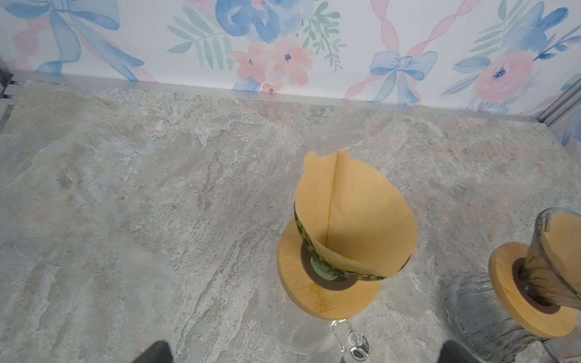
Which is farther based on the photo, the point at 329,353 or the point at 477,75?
the point at 477,75

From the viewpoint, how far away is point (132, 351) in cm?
28.8

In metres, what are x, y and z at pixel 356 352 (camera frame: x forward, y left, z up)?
(0.227, -0.057, -0.137)

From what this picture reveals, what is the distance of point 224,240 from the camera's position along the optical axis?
370mm

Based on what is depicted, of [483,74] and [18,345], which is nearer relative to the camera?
[18,345]

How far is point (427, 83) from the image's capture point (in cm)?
60.9

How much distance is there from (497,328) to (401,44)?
469 millimetres

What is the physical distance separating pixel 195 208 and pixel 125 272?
10.6 centimetres

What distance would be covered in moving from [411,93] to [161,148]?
529 mm

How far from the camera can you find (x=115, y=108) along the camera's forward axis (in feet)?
1.497

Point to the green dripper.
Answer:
(347, 273)

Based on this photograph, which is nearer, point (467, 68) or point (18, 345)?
point (18, 345)

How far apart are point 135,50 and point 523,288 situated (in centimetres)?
62.8

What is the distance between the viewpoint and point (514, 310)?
271 mm

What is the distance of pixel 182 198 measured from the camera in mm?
392

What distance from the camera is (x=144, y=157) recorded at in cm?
41.6

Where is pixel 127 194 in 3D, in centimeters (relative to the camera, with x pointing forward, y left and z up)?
(38.1, 21.3, -1.7)

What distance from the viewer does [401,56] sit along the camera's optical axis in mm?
554
